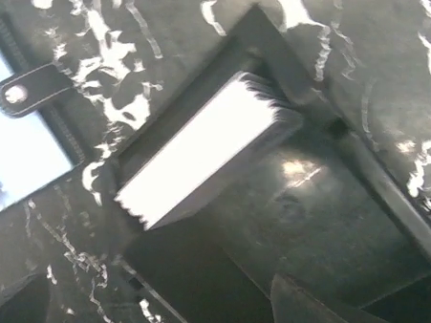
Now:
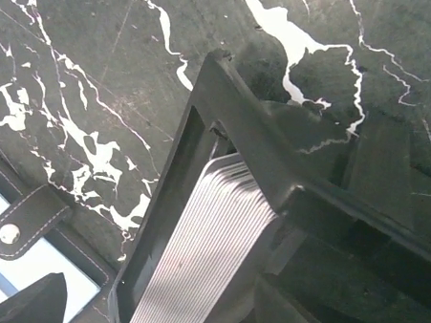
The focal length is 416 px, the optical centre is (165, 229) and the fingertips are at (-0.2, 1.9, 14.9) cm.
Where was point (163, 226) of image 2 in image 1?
[178, 114]
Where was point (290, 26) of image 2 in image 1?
[295, 0]
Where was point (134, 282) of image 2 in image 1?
[129, 158]
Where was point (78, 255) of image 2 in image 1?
[63, 134]
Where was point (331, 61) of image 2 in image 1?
[312, 34]
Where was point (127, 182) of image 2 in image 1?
[130, 81]
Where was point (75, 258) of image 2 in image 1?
[59, 135]
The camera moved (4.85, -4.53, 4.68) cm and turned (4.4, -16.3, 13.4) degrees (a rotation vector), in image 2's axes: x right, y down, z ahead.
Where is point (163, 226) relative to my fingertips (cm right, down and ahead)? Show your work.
In image 1: (178, 114)
Lens distortion: small
Without the rotation = (178, 114) rotated by (-4.4, 16.3, -13.4) degrees = (274, 130)
Shift in x = 274 − 163 = 111 px
Pixels from centre = 274 − 165 = 109 px
Depth = (focal length × move right − pixels from centre × move ahead) ÷ shift = (416 × 4.85 − 109 × 4.68) ÷ 111 = (2017.6 − 510.12) ÷ 111 = 1507.48 ÷ 111 = 13.6 cm
Right of the camera = (x − centre x) × depth ÷ focal length = (163 − 165) × 13.6 ÷ 416 = -0.1 cm
Down from the camera = (y − centre y) × depth ÷ focal length = (226 − 229) × 13.6 ÷ 416 = -0.1 cm
Offset = (right, down, depth) − fingertips = (-0.1, -0.1, 13.6) − (-0.2, 1.9, 14.9) = (0.1, -2.0, -1.3) cm
If I closed now, would that point be between the fingertips? no
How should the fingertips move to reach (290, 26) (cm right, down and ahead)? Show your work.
In image 1: (295, 0)
Lens distortion: small
Without the rotation = (295, 0) rotated by (-4.4, 16.3, -13.4) degrees = (370, -24)
Shift in x = 370 − 290 = 80 px
Pixels from centre = 370 − 165 = 205 px
Depth = (focal length × move right − pixels from centre × move ahead) ÷ shift = (416 × 4.85 − 205 × 4.68) ÷ 80 = (2017.6 − 959.4) ÷ 80 = 1058.2 ÷ 80 = 13.2 cm
Right of the camera = (x − centre x) × depth ÷ focal length = (290 − 165) × 13.2 ÷ 416 = 4.0 cm
Down from the camera = (y − centre y) × depth ÷ focal length = (26 − 229) × 13.2 ÷ 416 = -6.4 cm
Offset = (right, down, depth) − fingertips = (4.0, -6.4, 13.2) − (-0.2, 1.9, 14.9) = (4.2, -8.3, -1.7) cm
If I closed now, would that point be between the fingertips? no
